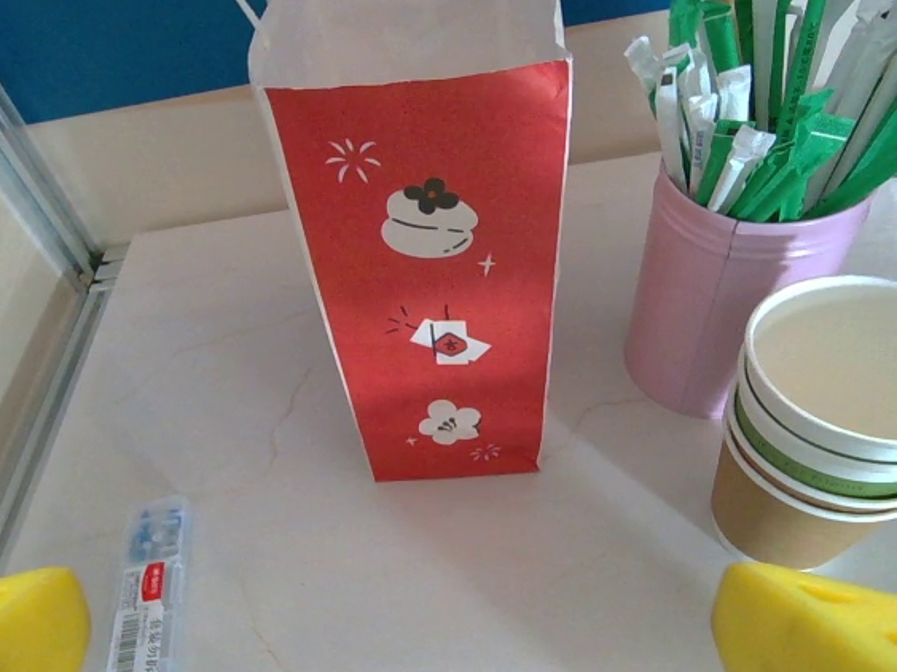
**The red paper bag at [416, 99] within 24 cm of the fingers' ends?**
Yes.

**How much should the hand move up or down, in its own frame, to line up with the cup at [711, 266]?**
2.2 cm down.

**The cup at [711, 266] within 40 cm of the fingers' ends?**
Yes.

